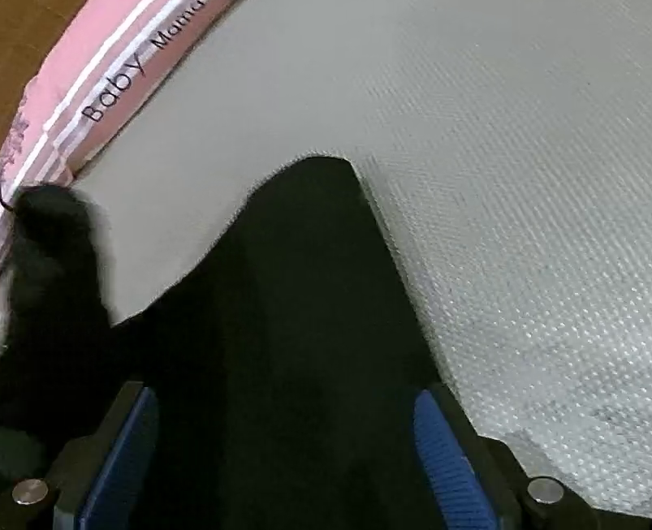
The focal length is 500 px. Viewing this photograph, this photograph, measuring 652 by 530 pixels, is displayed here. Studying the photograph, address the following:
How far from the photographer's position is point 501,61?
0.697 feet

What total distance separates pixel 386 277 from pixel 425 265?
0.02 meters

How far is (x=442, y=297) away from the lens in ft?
0.63

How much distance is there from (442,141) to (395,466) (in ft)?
0.46

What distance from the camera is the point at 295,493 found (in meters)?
0.18

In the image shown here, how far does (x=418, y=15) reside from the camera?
26.2 cm

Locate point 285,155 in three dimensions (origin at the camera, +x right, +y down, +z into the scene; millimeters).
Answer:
(-24, -65, 291)

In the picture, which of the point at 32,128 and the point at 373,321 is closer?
the point at 373,321

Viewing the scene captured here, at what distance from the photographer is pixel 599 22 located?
182mm

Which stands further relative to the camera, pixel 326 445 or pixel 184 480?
pixel 184 480

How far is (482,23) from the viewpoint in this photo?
0.23 m

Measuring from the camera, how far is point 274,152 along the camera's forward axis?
0.987 ft

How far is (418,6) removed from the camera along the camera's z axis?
0.27m

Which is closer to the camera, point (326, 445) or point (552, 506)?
point (552, 506)

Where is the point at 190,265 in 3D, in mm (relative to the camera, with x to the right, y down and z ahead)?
(-87, 0, 315)

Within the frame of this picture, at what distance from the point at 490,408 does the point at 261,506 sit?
10.1cm

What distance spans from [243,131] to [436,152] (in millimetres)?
160

